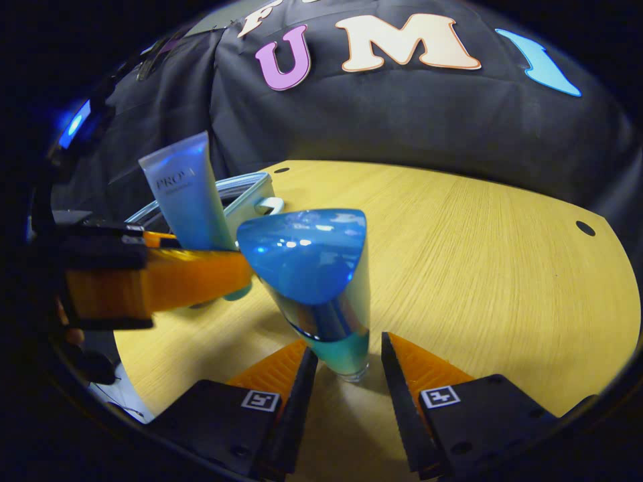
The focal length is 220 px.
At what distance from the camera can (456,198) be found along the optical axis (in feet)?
1.146

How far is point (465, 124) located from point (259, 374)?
61.2cm

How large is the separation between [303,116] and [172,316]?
729 mm

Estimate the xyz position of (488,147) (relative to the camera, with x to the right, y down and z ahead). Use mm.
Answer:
(392, -267, 355)

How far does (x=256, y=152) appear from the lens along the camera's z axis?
0.887m

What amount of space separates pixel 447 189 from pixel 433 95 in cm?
29.1

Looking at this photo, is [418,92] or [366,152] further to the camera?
[366,152]

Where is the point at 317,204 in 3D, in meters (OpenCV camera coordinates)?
(-0.010, -0.082, 0.422)

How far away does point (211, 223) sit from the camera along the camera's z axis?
0.428 ft

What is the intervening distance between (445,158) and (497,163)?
0.144m

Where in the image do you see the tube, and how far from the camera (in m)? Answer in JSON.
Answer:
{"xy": [187, 194], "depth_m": 0.109}

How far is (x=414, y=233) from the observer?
0.941ft

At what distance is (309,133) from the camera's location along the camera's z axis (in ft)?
2.173

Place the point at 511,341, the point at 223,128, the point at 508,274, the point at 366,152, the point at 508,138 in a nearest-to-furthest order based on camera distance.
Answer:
1. the point at 511,341
2. the point at 508,274
3. the point at 508,138
4. the point at 366,152
5. the point at 223,128

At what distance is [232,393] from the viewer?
0.210 feet

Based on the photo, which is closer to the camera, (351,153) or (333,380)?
(333,380)

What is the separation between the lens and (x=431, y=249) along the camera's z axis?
0.252m

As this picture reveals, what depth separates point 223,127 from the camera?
83.3 cm

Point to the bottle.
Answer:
[321,288]
